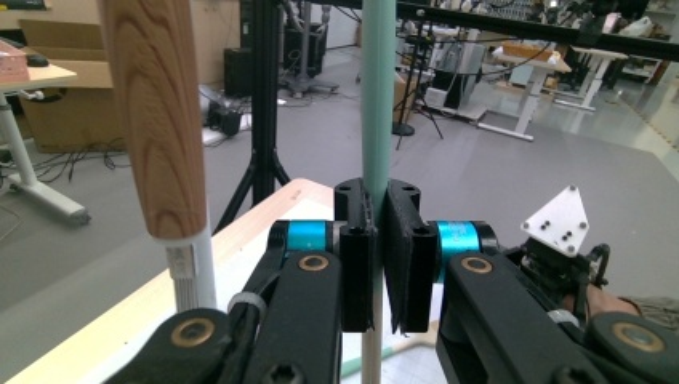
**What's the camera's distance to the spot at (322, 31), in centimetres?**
about 404.9 centimetres

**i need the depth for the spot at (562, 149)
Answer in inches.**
about 119.9 inches

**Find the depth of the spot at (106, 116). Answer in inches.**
about 76.1 inches

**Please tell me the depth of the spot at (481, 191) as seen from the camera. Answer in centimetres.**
about 217.8 centimetres

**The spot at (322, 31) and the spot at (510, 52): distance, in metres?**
about 2.096 metres

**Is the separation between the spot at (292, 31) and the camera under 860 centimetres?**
yes

